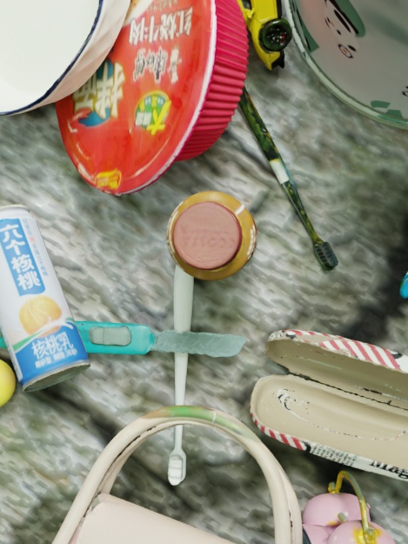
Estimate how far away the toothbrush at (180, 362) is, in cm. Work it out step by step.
Edges: (183, 270), (177, 484)
Actual size across the view ≈ 16.8 cm
Size in the image = sqrt((183 - 177)^2 + (484 - 270)^2) = 214 px
Focal length ≈ 800 px
Distance = focal length * actual size / size in the image = 800 * 16.8 / 214 = 62.8 cm
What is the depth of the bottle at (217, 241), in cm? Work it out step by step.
Edges: (167, 234), (257, 234)
Actual size across the view ≈ 6.1 cm
Size in the image = 257 - 167 = 90 px
Distance = focal length * actual size / size in the image = 800 * 6.1 / 90 = 54.2 cm
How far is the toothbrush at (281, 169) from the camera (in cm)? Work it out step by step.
Edges: (242, 94), (332, 269)
Actual size across the view ≈ 15.4 cm
Size in the image = sqrt((332 - 242)^2 + (269 - 94)^2) = 197 px
Distance = focal length * actual size / size in the image = 800 * 15.4 / 197 = 62.5 cm
